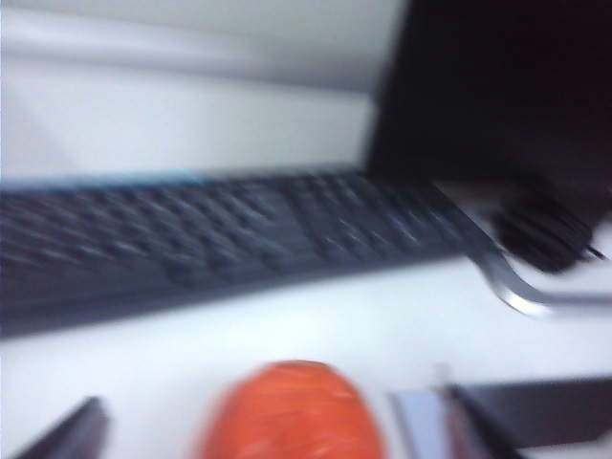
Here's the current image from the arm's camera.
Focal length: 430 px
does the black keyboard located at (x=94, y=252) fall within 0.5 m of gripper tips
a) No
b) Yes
b
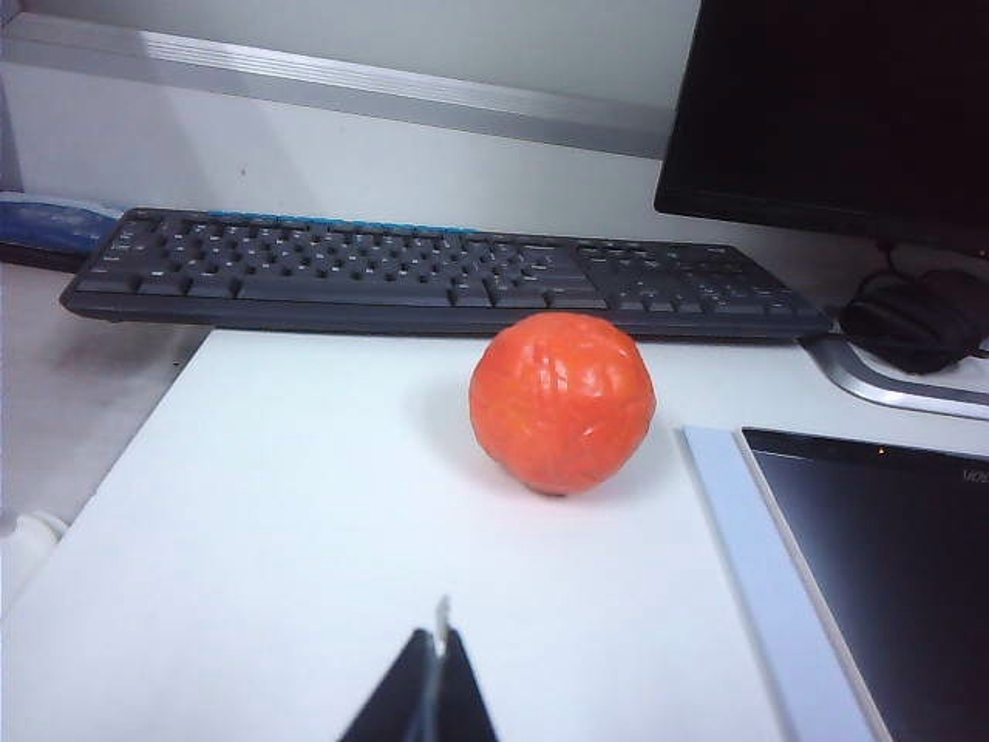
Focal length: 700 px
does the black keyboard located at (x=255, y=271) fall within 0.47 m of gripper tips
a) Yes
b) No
a
